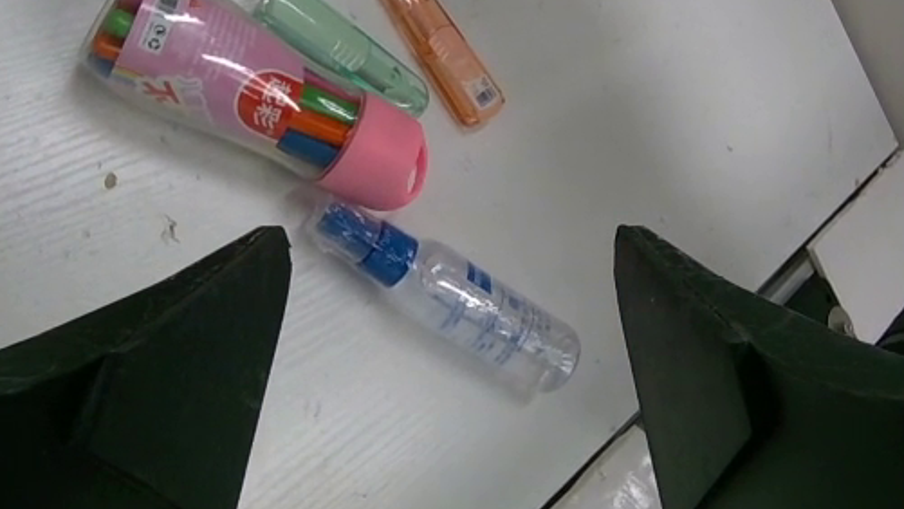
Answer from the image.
If a banner gradually covered the image from the bottom up, which of the blue cap at (383, 253) or the orange highlighter at (441, 46) would be hidden first?
Answer: the blue cap
After rotating the image 180 degrees, would the green highlighter at (340, 46) be shown higher than the blue cap at (383, 253)?
Answer: no
